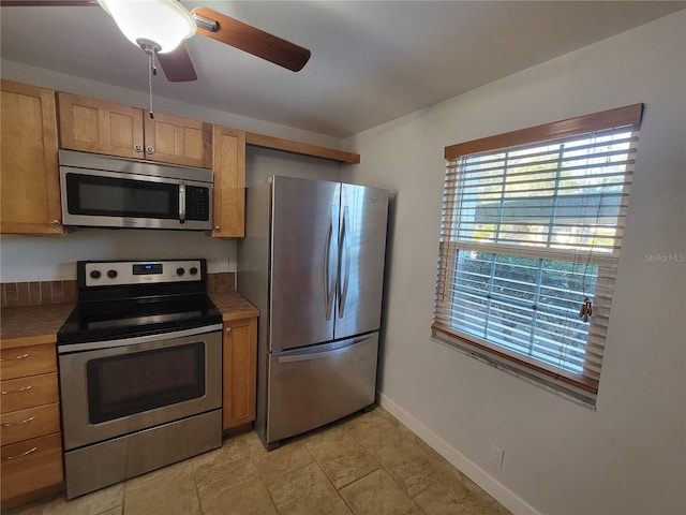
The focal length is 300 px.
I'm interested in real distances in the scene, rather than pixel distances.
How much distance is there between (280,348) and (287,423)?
1.77 ft

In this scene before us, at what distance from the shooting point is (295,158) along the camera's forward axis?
2.72 metres

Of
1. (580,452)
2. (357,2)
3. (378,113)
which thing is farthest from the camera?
(378,113)

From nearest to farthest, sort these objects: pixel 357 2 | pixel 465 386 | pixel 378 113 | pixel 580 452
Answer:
pixel 357 2
pixel 580 452
pixel 465 386
pixel 378 113

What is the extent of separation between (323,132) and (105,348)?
2.32 metres

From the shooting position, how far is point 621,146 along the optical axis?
1260 millimetres

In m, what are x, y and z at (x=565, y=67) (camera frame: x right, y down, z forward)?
(1.05, -0.90, 1.41)

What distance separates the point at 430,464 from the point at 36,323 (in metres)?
2.42

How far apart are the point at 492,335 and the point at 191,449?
1.98 metres

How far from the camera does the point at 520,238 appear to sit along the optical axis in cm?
160

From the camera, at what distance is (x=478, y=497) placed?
1714 mm

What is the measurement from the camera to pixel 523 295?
1.61 metres

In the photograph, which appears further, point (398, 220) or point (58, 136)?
point (398, 220)

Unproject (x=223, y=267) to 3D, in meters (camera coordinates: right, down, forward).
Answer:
(-0.99, 0.08, 2.48)

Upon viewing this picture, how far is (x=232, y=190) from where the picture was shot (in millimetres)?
2111

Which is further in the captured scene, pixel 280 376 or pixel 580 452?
pixel 280 376

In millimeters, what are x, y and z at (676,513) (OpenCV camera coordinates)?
(1252, 958, 1123)

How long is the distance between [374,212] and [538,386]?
4.64 ft

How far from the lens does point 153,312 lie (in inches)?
73.6

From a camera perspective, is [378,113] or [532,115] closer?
[532,115]

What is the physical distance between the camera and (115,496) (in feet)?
5.30

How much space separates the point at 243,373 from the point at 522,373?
1.68 m

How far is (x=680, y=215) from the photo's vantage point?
3.67 ft
